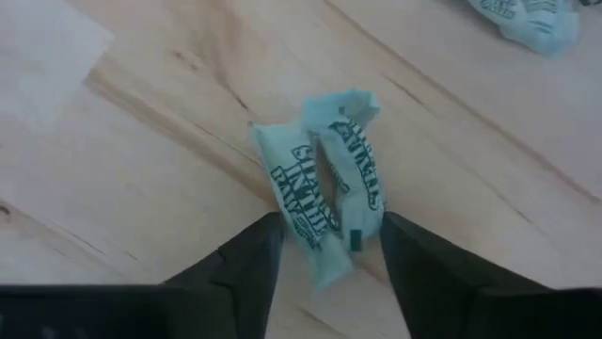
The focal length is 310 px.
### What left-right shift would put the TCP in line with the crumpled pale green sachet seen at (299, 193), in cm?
1.1 cm left

